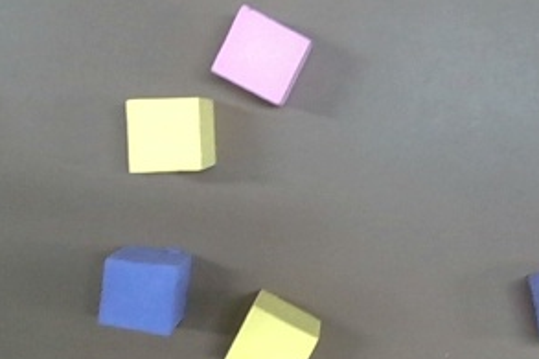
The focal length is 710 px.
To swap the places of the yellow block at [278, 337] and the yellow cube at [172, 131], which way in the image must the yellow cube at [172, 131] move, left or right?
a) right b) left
a
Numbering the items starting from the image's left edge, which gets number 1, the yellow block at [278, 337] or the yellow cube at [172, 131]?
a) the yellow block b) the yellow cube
b
